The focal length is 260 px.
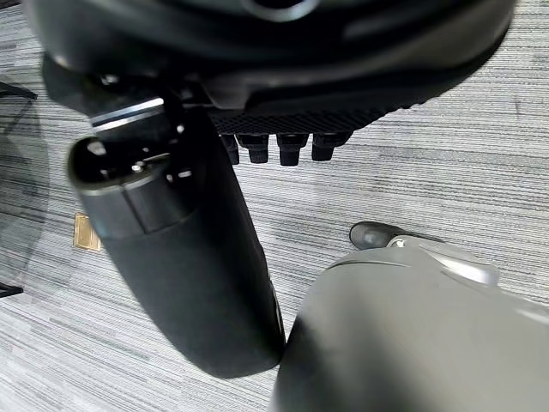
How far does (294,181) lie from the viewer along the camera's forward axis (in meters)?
0.62

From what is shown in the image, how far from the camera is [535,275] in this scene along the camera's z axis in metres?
0.49

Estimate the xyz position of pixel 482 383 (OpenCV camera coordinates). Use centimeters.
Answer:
(7.1, 5.7, 8.6)

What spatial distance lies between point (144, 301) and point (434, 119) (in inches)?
24.66

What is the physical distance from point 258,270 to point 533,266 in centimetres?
65.3

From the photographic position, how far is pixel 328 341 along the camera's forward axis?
0.339ft

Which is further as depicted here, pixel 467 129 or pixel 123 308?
pixel 123 308

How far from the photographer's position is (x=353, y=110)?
0.07 metres

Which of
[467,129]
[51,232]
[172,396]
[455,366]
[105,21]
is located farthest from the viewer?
[51,232]

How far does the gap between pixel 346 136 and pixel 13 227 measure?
1284 millimetres

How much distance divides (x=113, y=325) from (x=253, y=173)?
62.0cm

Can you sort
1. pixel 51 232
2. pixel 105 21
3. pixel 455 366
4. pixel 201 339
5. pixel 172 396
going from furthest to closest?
pixel 51 232 → pixel 172 396 → pixel 455 366 → pixel 201 339 → pixel 105 21

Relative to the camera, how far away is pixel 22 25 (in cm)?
94.4

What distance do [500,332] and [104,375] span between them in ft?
3.31

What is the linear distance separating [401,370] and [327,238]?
1.690 ft

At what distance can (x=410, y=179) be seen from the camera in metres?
0.55

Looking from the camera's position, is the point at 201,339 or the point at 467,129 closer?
the point at 201,339

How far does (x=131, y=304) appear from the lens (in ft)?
2.47

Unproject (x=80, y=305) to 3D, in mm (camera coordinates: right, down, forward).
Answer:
(-610, 288, 816)

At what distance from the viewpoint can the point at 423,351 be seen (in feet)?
0.32

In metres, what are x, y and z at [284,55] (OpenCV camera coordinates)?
(0.002, -0.029, 0.047)

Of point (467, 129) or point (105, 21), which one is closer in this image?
point (105, 21)

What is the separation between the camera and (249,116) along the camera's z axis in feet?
0.22
